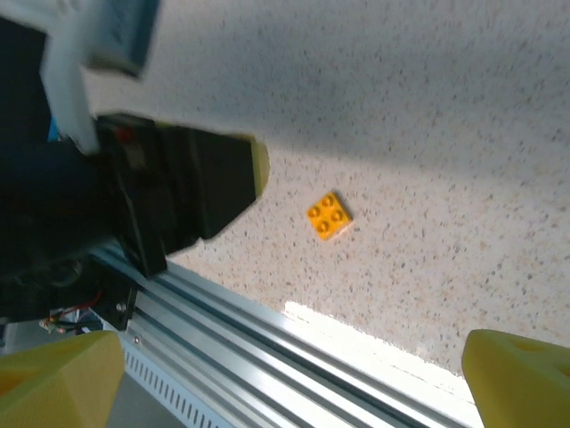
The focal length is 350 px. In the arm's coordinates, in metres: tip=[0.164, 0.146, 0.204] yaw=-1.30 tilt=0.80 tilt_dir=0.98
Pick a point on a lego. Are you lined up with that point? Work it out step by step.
Lego: pixel (329, 218)
Where the gripper would land, going straight down: (441, 289)
Offset right in the image: about -0.083 m
Offset up in the image: about 0.058 m
Image right, in the arm's axes = (cos(yaw), sin(yaw)) = (cos(-1.30), sin(-1.30)) = (0.267, -0.964)
Image up, in the arm's axes = (-sin(yaw), cos(yaw)) = (0.964, 0.267)
Move = offset right * image right + offset up * image up = -0.083 * (0.267, -0.964) + 0.058 * (0.964, 0.267) = (0.034, 0.095) m
New position = tip + move = (0.164, 0.146) + (0.034, 0.095) = (0.198, 0.241) m
Length of the move = sqrt(0.034^2 + 0.095^2) = 0.101 m
Lined up (within 0.02 m)? 0.101 >= 0.02, so no
